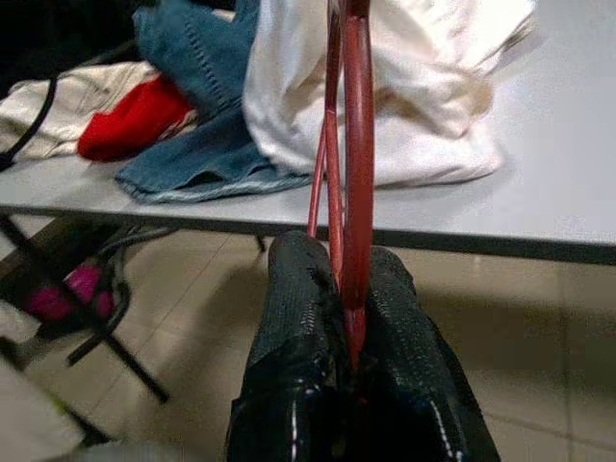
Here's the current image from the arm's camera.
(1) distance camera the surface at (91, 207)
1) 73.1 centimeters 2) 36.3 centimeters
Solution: 2
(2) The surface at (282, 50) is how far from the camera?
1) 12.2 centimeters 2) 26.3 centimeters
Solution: 2
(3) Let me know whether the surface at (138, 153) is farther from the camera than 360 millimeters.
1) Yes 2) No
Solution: 1
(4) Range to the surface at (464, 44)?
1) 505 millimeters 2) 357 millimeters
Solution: 2
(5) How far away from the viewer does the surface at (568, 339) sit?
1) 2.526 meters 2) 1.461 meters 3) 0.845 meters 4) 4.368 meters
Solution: 3
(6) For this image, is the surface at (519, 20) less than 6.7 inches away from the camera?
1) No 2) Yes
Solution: 1
